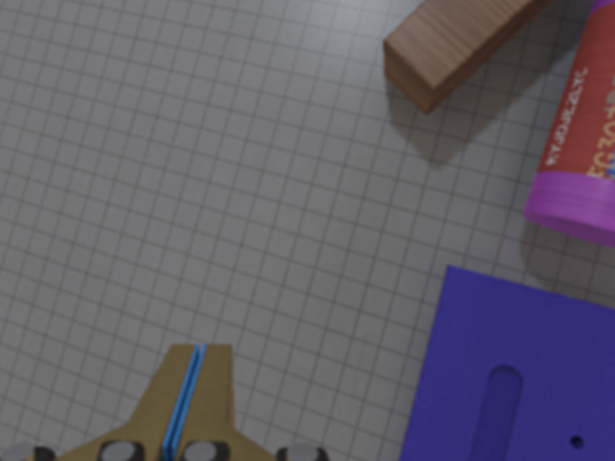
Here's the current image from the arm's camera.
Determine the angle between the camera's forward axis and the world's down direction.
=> 9°
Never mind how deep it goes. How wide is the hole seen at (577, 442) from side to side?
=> 0.5 cm
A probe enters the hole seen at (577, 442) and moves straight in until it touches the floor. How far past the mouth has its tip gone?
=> 0.8 cm
